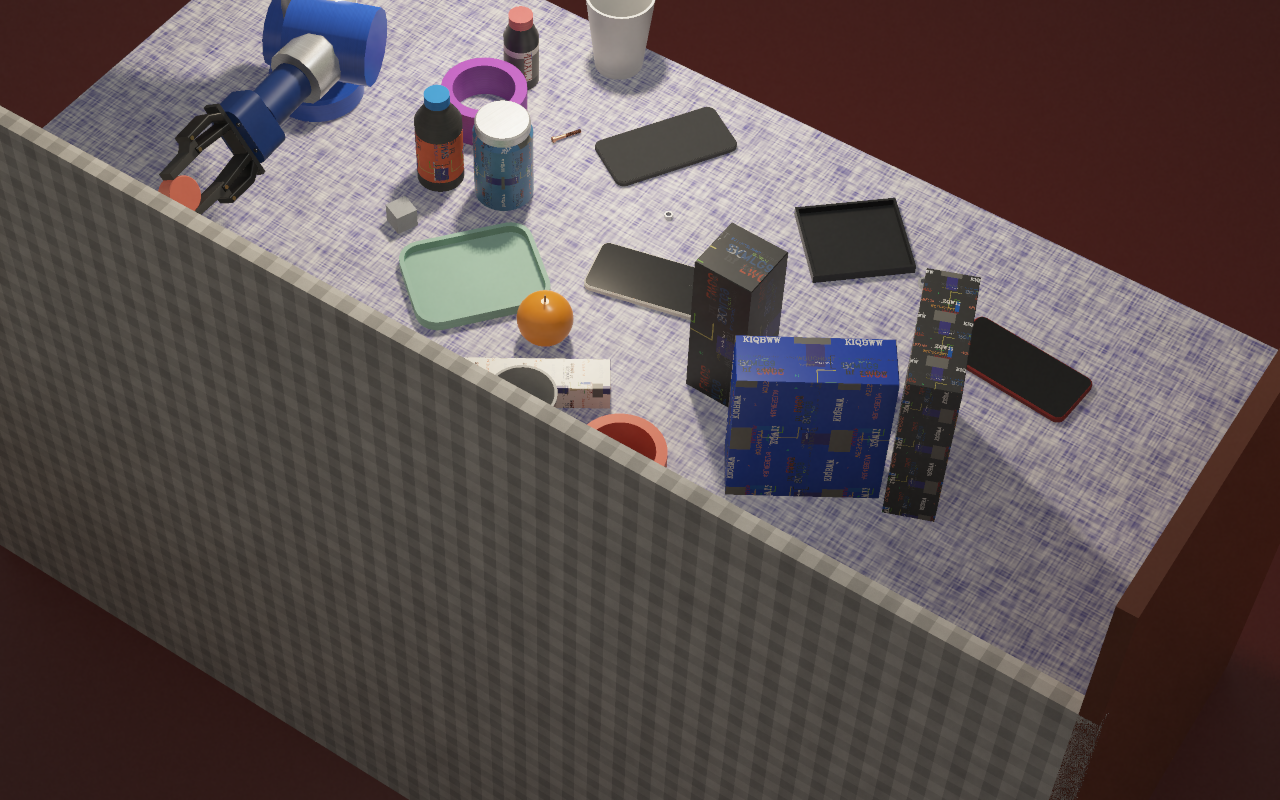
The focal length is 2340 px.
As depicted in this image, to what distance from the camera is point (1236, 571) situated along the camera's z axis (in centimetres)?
250.8

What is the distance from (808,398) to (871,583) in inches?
14.23

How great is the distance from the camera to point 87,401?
106.94 inches

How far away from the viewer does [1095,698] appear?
1960mm

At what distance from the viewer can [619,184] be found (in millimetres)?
2793

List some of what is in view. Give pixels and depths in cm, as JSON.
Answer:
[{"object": "bottle", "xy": [439, 141], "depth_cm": 271.5}, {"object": "cube", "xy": [401, 214], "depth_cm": 272.2}]

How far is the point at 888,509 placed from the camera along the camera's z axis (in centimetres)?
250.5

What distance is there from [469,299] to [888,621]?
803 millimetres

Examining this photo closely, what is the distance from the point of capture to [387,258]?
271.5 centimetres

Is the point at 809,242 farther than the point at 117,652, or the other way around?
the point at 117,652

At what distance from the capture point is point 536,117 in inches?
112.70

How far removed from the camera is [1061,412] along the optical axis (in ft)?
8.509

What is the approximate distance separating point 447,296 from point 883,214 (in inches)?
20.77

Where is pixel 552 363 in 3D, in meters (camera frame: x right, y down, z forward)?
(-0.096, -0.040, 2.581)

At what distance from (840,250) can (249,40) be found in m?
0.797

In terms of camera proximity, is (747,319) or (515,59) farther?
(515,59)

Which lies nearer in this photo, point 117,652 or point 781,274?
point 781,274

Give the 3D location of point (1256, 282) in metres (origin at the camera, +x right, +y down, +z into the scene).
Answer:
(0.936, -0.178, 3.560)
